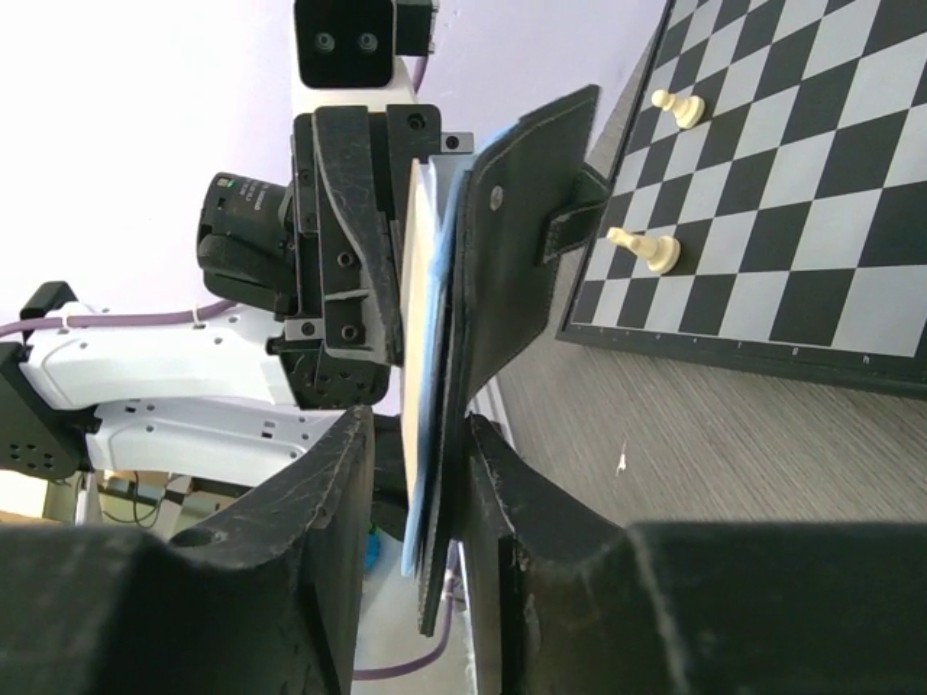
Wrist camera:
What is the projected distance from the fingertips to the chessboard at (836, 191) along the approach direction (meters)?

0.155

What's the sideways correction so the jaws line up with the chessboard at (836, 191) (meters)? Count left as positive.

-0.189

